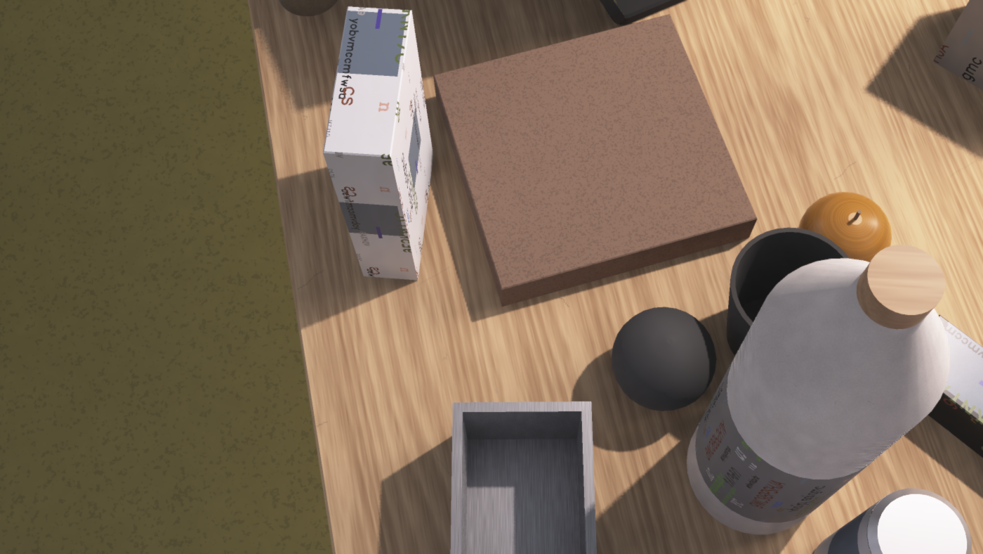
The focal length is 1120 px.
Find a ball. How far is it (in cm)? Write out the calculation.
Position in the image: (663, 358)
Edge pixels: (611, 359), (715, 359)
Size in the image = 715 - 611 = 104 px
True size ~ 6.5 cm
Depth = focal length * true size / size in the image = 1120 * 6.5 / 104 = 70.0 cm
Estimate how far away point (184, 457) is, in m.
1.602
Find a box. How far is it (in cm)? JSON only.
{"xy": [380, 141], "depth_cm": 62.5}
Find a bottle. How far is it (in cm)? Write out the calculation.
Position in the image: (821, 387)
Edge pixels: (759, 311), (879, 455)
Size in the image = sqrt((879 - 759)**2 + (455 - 311)**2) = 187 px
True size ~ 8.7 cm
Depth = focal length * true size / size in the image = 1120 * 8.7 / 187 = 52.1 cm
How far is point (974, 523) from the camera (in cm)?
70.9
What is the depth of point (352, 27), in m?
0.655
